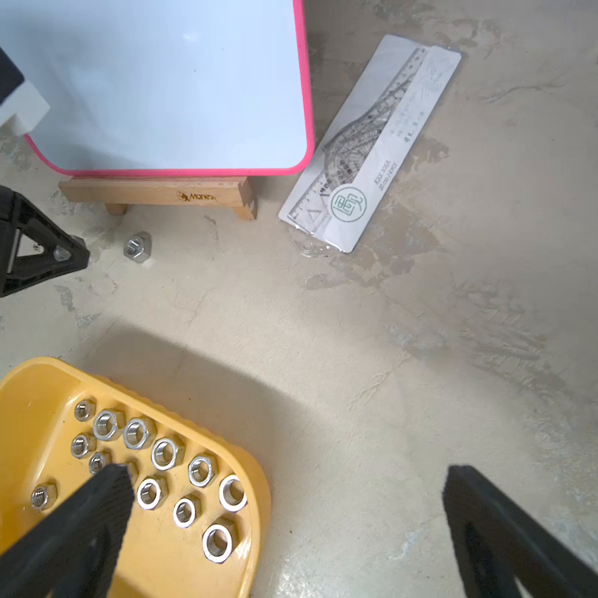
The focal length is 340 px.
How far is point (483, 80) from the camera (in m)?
0.316
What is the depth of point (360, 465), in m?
0.254
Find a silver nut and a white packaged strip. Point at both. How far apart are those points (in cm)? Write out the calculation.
Silver nut: pixel (138, 432), depth ~ 30.4 cm
White packaged strip: pixel (344, 181), depth ~ 31.4 cm
Offset in the image plane ~ 28.5 cm
Depth offset = 31.4 - 30.4 = 1.0 cm
Distance = sqrt(offset in the image plane**2 + depth offset**2) = sqrt(28.5**2 + 1.0**2) = 28.5 cm
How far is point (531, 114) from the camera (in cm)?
29.6
